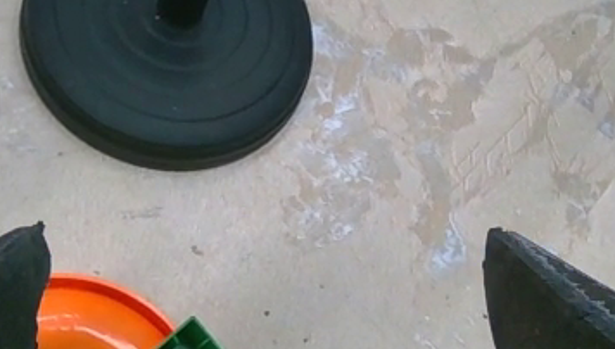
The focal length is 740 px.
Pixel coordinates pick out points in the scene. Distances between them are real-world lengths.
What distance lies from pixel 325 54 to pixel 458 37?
6.8 cm

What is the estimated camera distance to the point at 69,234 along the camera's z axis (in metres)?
0.246

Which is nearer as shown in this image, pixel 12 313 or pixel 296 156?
pixel 12 313

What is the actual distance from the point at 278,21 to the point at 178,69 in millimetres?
48

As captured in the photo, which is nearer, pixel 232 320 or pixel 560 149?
pixel 232 320

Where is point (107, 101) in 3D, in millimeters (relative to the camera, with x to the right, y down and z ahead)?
(-68, -25, 252)

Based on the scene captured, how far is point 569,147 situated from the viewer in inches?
13.00

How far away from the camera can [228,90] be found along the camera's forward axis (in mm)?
268

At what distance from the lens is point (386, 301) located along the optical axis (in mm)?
275

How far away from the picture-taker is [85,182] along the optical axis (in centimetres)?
25.4

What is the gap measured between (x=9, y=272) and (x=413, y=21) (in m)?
0.238

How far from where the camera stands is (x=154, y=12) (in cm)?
26.6

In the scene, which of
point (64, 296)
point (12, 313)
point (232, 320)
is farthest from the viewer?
point (232, 320)

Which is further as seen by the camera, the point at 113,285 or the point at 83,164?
the point at 83,164

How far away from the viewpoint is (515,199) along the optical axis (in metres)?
0.311

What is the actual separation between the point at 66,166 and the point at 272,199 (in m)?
0.073

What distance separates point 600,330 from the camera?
3.74 inches

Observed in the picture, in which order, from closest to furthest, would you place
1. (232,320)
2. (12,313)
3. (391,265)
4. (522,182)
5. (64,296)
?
1. (12,313)
2. (64,296)
3. (232,320)
4. (391,265)
5. (522,182)

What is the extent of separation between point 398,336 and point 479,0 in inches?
6.49

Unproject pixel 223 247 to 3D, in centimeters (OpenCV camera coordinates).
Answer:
(-2.9, 2.5, 26.2)

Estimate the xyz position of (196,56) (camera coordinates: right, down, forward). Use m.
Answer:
(-0.041, -0.043, 0.267)

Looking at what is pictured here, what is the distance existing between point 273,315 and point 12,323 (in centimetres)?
13.7

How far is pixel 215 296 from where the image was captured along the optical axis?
25.5 centimetres
